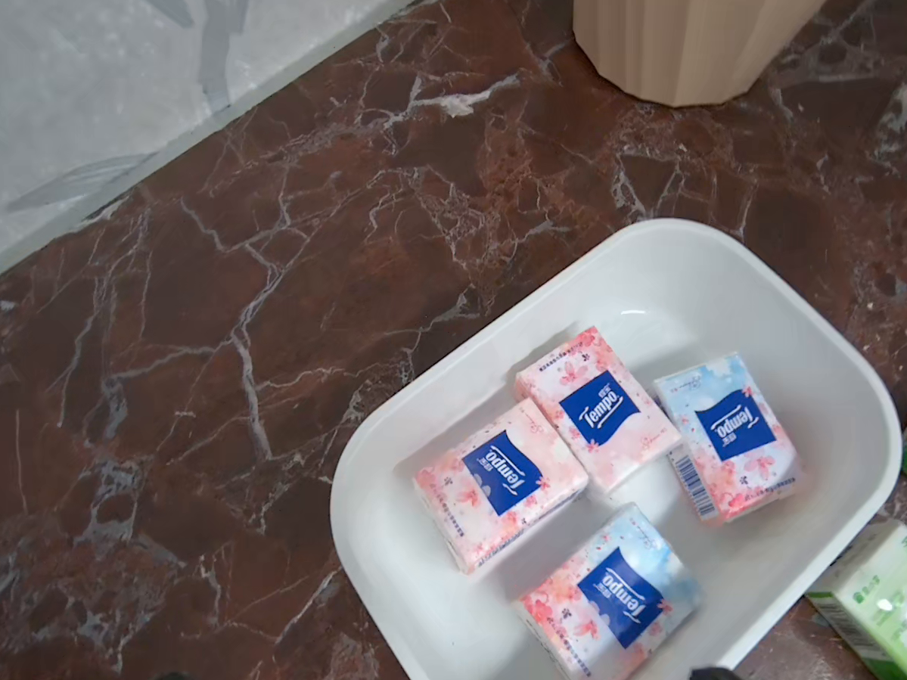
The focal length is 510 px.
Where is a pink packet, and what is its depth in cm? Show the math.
Position in the image: (512, 472)
Opposite edges: (438, 527), (562, 441)
Span in pixels = √((562 − 438)² + (527 − 441)²) = 151 px
True span ≈ 7.4 cm
Distance = focal length × true span / span in pixels = 510 × 7.4 / 151 = 25.0 cm
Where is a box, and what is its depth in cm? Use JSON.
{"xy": [734, 459], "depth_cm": 25.6}
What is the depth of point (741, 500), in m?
0.25
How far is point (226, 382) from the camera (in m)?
0.30
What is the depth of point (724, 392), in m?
0.27
